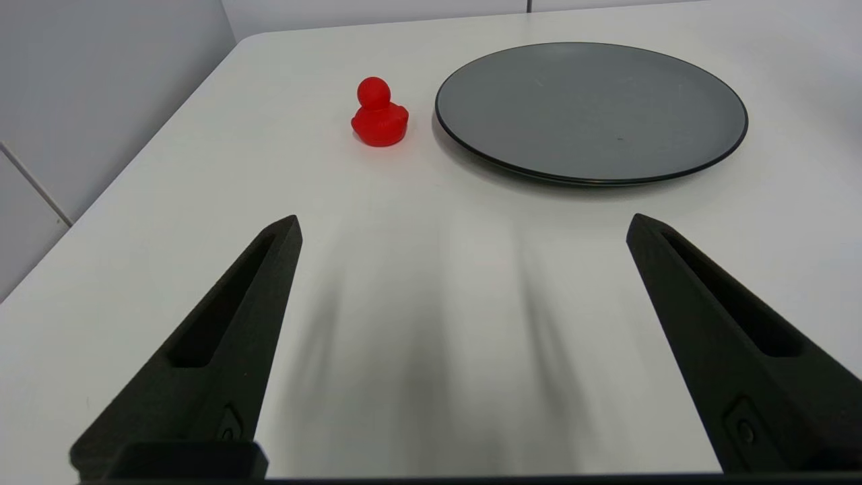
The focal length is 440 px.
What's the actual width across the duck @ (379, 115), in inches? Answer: 1.5 in
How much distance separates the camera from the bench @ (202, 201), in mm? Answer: 308 mm
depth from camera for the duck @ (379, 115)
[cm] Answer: 33.4 cm
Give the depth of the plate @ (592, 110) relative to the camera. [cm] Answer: 34.8 cm
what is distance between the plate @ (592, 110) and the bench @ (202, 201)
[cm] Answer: 30.5 cm
